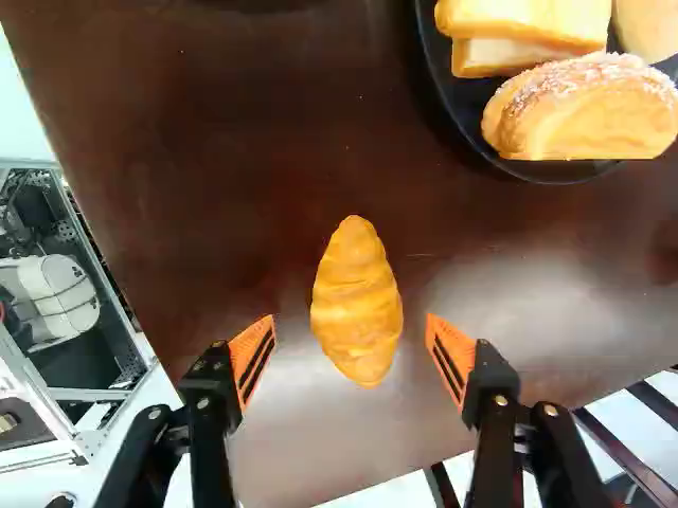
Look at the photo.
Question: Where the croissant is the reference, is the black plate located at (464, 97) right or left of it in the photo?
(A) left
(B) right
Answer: (B)

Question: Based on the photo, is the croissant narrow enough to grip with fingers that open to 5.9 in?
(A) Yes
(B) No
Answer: (A)

